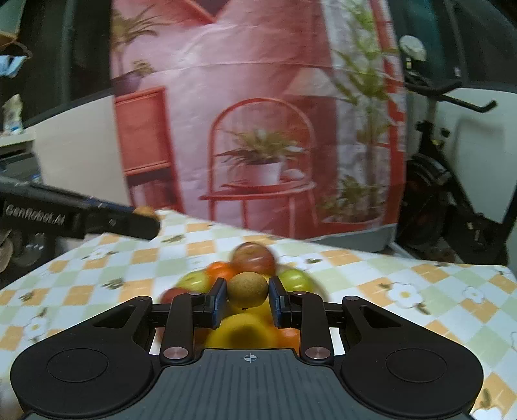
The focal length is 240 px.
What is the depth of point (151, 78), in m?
0.70
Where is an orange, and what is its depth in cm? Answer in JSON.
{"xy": [223, 267], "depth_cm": 30.4}
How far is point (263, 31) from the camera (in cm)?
68.8
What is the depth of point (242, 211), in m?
0.95
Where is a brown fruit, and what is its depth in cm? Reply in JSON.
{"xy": [254, 257], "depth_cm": 28.6}
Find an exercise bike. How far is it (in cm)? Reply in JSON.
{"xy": [437, 209], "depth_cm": 88.9}
